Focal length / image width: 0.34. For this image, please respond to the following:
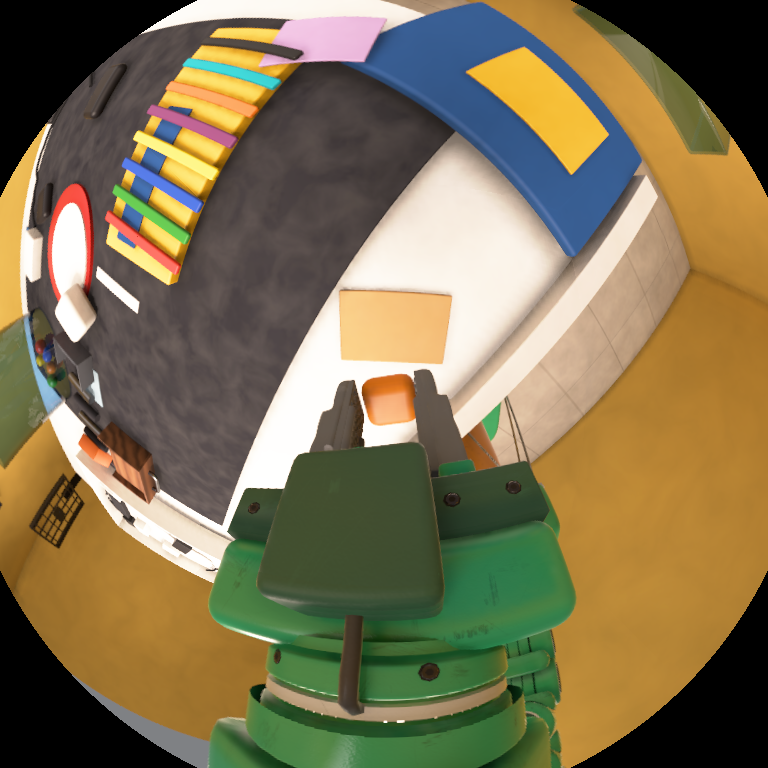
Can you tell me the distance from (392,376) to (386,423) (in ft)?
0.106

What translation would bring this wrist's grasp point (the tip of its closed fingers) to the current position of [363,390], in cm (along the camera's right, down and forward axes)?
(-1.5, -0.2, 0.2)

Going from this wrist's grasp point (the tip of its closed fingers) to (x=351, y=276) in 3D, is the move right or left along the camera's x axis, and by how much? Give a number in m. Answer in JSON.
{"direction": "left", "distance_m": 0.039}

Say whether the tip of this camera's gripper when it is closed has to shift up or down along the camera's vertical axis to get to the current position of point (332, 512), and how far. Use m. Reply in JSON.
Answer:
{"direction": "down", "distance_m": 0.017}

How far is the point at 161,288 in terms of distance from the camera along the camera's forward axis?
0.249m

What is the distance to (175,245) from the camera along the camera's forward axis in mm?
203

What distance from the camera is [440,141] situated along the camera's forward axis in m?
0.176

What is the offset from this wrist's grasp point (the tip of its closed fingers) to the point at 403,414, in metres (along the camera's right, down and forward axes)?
(0.010, 0.014, 0.006)

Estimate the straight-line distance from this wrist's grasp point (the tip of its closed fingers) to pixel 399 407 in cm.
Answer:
1.2

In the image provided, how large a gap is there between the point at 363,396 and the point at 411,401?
30 mm

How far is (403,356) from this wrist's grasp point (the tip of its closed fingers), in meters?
0.165

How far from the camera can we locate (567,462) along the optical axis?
4.062 feet

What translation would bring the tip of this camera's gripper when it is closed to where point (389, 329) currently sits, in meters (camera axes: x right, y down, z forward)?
(0.004, -0.070, 0.140)

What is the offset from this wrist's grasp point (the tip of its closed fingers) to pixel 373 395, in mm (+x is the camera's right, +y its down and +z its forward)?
(-9, 1, 0)

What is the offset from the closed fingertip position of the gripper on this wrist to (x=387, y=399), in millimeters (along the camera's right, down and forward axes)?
(0, 3, 1)

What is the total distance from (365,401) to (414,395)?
0.031m

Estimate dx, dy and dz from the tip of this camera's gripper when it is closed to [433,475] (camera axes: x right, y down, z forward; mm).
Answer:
(15, 26, -72)

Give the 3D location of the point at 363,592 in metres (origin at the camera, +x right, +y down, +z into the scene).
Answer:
(-0.003, 0.030, 0.029)

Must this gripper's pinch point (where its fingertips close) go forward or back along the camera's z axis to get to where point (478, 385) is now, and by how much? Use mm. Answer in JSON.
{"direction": "forward", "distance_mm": 154}

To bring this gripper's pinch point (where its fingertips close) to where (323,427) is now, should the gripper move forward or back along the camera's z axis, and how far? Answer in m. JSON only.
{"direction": "back", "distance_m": 0.042}
